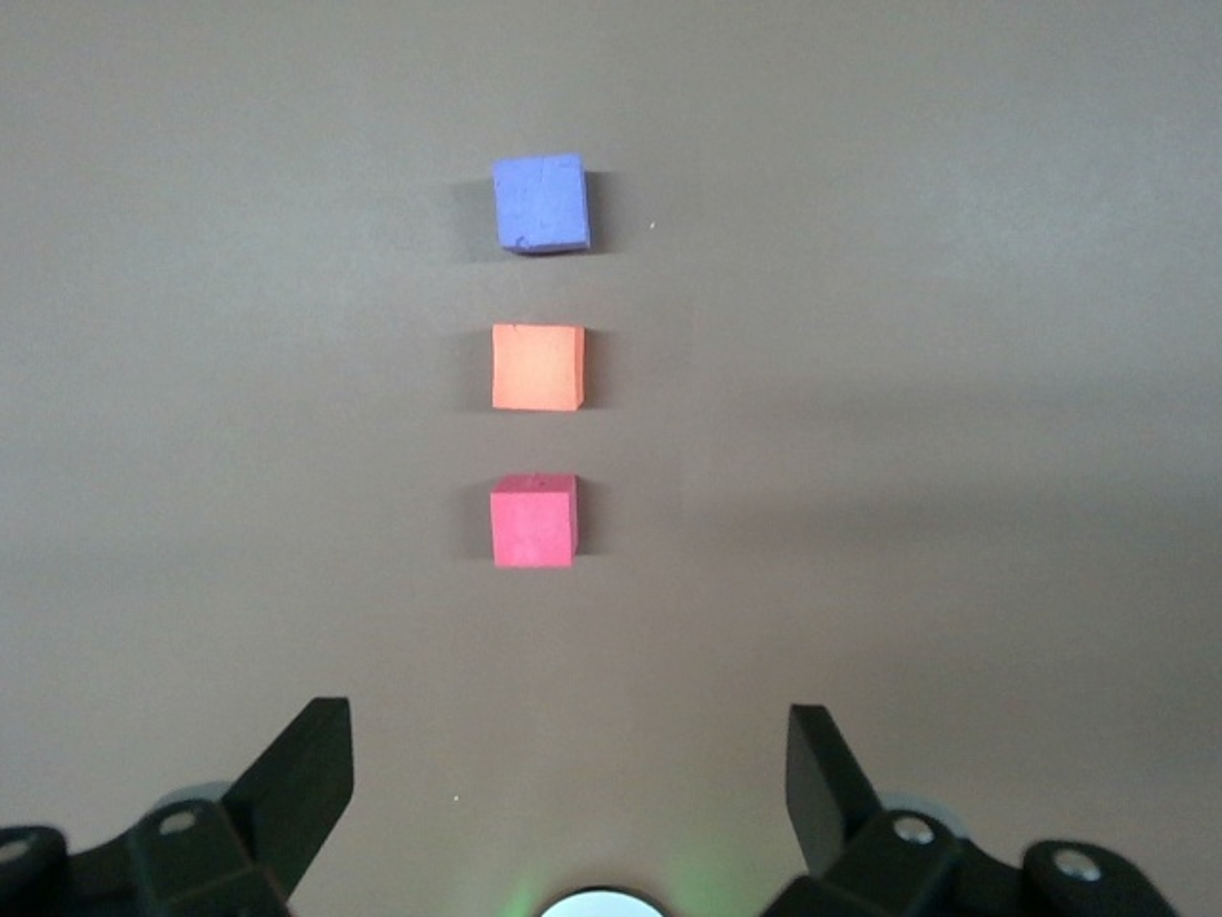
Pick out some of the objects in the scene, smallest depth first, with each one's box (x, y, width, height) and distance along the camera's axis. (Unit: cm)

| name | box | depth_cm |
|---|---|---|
| blue cube | [493, 153, 99, 101] | 51.6 |
| orange cube | [493, 323, 91, 88] | 53.8 |
| pink cube | [491, 474, 88, 93] | 56.3 |

